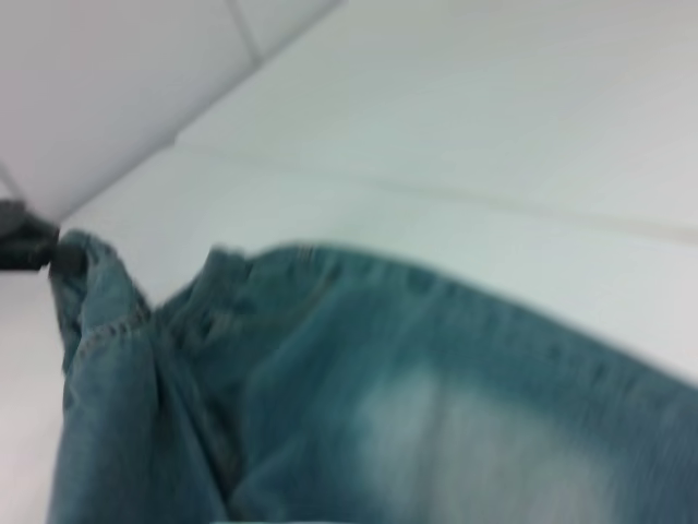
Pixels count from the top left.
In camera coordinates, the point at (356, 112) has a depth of 75.7 cm.
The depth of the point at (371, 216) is 59.0 cm.
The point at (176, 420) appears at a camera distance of 41.8 cm.
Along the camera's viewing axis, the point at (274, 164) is 74.0 cm out.
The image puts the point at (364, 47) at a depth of 89.0 cm.
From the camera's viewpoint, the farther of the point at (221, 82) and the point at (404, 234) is the point at (221, 82).
